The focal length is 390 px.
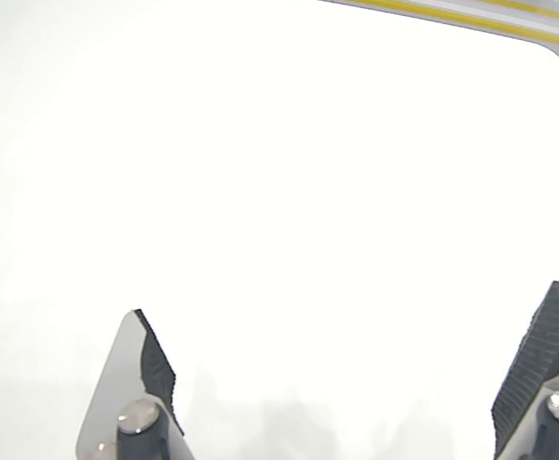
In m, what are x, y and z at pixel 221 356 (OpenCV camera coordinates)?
(-0.031, 0.068, 0.209)

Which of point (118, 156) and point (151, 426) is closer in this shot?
point (151, 426)

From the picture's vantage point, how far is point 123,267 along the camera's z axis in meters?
0.245

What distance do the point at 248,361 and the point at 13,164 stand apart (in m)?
0.215

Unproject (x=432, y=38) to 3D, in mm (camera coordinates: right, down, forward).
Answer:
(166, -212, 425)

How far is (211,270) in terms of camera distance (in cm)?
24.3

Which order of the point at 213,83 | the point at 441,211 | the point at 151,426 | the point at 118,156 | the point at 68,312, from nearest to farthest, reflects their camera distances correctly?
1. the point at 151,426
2. the point at 68,312
3. the point at 441,211
4. the point at 118,156
5. the point at 213,83

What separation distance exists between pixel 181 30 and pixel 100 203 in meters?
0.216

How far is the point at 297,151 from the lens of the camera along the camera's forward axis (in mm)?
307

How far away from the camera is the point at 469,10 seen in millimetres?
1787

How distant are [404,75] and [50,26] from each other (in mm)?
328

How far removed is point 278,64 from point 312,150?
11.7 centimetres

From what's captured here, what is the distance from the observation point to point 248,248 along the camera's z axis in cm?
25.2

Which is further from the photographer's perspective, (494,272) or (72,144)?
(72,144)

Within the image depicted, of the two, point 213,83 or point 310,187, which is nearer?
point 310,187

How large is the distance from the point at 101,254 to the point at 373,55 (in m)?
0.308

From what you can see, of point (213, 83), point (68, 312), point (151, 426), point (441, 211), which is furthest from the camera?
point (213, 83)

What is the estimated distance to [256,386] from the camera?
0.651 ft

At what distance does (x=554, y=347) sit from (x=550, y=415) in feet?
0.057

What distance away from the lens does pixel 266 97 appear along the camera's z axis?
34.8 cm

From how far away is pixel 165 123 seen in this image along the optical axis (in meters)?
0.325

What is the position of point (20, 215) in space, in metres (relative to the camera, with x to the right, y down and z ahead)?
(-0.157, -0.007, 0.271)

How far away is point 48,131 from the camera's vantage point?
31.8cm
